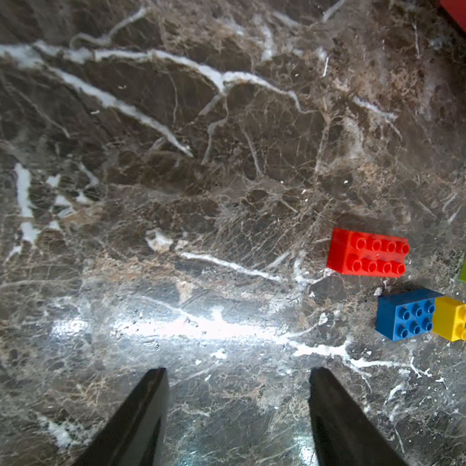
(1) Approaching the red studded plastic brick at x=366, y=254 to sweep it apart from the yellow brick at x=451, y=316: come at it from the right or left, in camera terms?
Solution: right
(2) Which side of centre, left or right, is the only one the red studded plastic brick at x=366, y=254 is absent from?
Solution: left
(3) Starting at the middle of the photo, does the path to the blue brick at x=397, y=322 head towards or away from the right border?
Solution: towards
